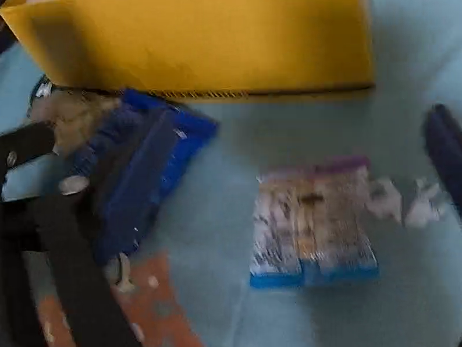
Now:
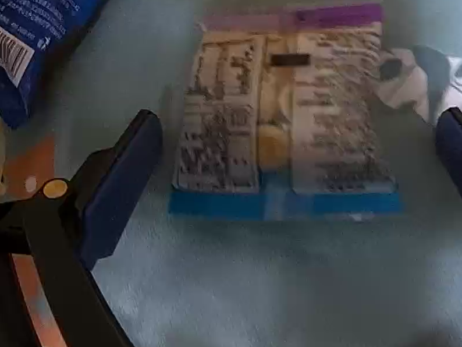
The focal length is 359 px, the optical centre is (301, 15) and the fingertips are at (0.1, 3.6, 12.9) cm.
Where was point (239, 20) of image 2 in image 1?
[280, 173]
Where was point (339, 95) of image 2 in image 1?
[341, 214]
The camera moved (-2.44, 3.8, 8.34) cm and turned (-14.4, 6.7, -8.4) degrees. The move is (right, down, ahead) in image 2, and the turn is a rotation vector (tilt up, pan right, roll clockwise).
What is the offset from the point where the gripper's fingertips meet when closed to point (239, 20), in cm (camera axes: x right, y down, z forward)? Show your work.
Same point in image 1: (280, 173)
Lens distortion: too large to triangulate
Estimated depth ≈ 13.7 cm
Right of the camera = (x - centre x) · depth / focal length = (239 - 301) · 13.7 / 359 = -2.4 cm
Down from the camera = (y - centre y) · depth / focal length = (20 - 15) · 13.7 / 359 = 0.2 cm
Offset = (right, down, depth) - fingertips = (-2.4, 0.2, 13.7) - (0.1, 3.6, 12.9) = (-2.5, -3.4, 0.8) cm
Between the fingers? no
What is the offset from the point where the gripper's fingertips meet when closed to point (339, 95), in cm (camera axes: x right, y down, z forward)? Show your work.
Same point in image 1: (341, 214)
Lens distortion: large, but it has little effect on this depth
With the camera's turn undone = (341, 214) rotated by (14.4, -6.7, 8.4) degrees = (277, 109)
Disparity in x = 277 - 339 = -62 px
Pixels from centre = 277 - 301 = -24 px
Depth = (focal length · move right - pixels from centre · move ahead) / disparity = (359 · (-2.44) - (-24) · 8.34) / (-62) = (-875.96 - (-200.16)) / (-62) = -675.8 / (-62) = 10.9 cm
Right of the camera = (x - centre x) · depth / focal length = (339 - 301) · 10.9 / 359 = 1.2 cm
Down from the camera = (y - centre y) · depth / focal length = (95 - 15) · 10.9 / 359 = 2.4 cm
Offset = (right, down, depth) - fingertips = (1.2, 2.4, 10.9) - (0.1, 3.6, 12.9) = (1.1, -1.2, -2.0) cm
Between the fingers? maybe
